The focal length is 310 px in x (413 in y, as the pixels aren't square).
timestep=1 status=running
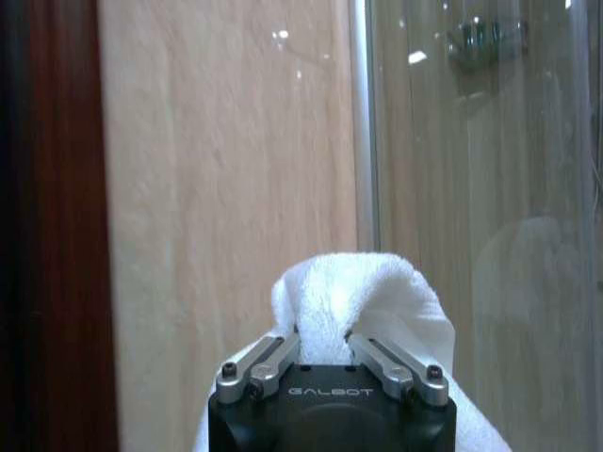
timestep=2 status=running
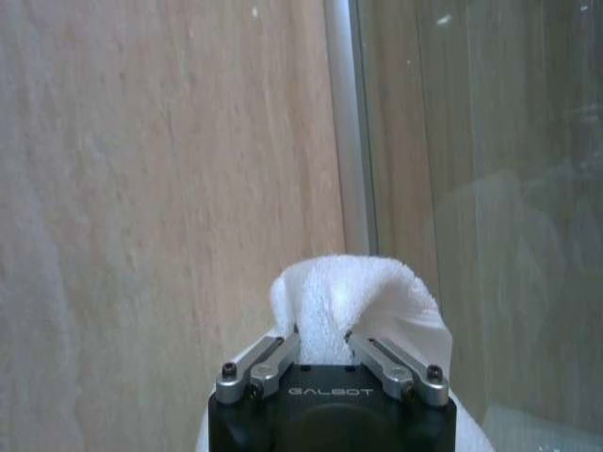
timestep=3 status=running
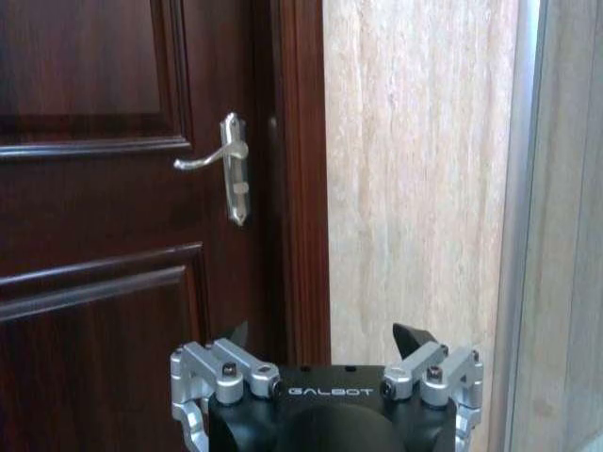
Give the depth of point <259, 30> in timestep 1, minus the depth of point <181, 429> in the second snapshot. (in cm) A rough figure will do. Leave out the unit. 23
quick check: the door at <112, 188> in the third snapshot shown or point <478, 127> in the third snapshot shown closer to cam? door at <112, 188> in the third snapshot shown
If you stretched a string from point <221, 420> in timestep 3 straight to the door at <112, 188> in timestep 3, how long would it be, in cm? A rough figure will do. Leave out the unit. 47
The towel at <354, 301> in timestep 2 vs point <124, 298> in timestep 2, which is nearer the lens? towel at <354, 301> in timestep 2
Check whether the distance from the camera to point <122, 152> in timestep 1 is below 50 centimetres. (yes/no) Yes
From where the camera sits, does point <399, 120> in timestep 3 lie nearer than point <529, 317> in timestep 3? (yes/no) Yes
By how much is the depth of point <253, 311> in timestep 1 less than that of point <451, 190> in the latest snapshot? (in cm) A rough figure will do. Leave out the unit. 14
